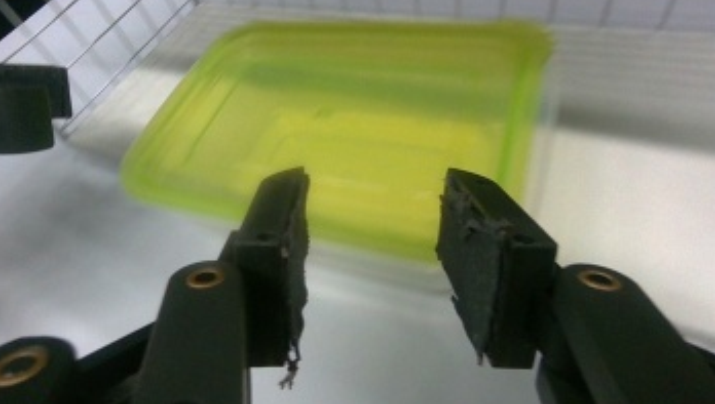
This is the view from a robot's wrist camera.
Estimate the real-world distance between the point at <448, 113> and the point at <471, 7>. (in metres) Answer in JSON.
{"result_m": 0.096}
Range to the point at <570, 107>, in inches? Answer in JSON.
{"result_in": 8.3}
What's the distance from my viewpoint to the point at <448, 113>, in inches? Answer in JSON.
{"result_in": 8.6}
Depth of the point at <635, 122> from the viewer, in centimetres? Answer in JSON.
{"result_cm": 20.0}
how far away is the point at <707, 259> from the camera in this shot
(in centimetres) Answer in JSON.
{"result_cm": 16.1}
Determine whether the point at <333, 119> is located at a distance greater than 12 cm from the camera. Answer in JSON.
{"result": true}
